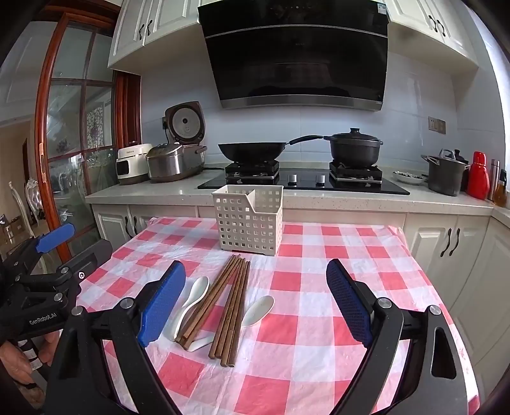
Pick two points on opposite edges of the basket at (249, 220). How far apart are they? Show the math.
Real span: about 16.4 cm
Edges: (246, 252), (248, 185)
Span in the image = sqrt((248 - 246)^2 + (252 - 185)^2) = 67 px
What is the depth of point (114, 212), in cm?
81.6
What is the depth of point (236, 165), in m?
0.843
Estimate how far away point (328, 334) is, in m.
0.236
